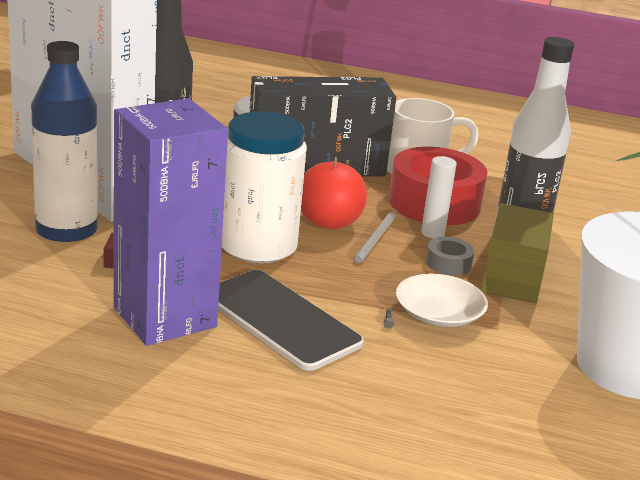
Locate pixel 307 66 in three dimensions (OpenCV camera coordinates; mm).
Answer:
(-19, -259, 1672)

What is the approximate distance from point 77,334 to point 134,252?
9.7 cm

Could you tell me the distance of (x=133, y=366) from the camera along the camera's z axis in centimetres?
97.6

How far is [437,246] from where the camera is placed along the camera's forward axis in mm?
1186

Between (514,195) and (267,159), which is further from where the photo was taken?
(514,195)

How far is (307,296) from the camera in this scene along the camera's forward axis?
1.10m

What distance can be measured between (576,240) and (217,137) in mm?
499

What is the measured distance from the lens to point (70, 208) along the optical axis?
1.14 metres

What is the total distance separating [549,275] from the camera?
46.65 inches

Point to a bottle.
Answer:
[540,135]

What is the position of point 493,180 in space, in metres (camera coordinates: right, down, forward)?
(0.213, -0.073, 1.379)

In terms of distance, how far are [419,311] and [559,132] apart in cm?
24.4

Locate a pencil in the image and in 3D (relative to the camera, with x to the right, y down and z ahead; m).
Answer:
(375, 237), at (0.059, -0.003, 1.202)

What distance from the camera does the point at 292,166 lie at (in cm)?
110.3

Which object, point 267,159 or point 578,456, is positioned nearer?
point 578,456

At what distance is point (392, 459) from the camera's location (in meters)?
0.90

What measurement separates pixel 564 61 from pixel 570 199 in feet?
0.87

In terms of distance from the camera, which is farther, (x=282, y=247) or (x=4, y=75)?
(x=4, y=75)

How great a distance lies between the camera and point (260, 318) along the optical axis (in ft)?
3.43
